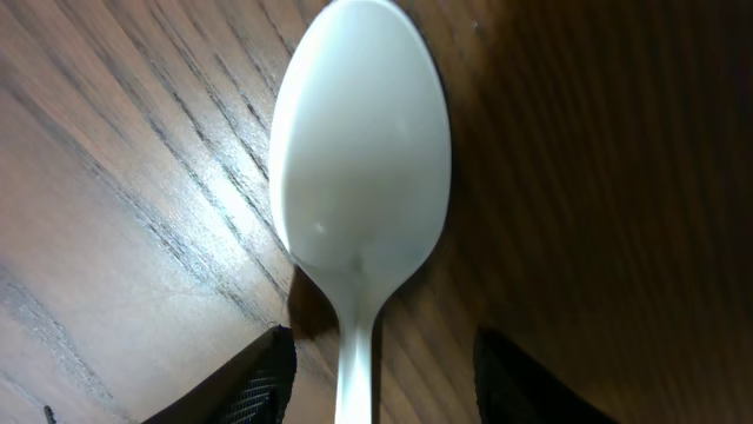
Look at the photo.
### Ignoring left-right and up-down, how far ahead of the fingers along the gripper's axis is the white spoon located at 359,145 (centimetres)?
0.5 centimetres or so.

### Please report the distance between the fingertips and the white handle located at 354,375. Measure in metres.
It measures 0.015 metres.

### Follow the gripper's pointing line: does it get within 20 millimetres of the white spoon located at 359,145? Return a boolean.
false

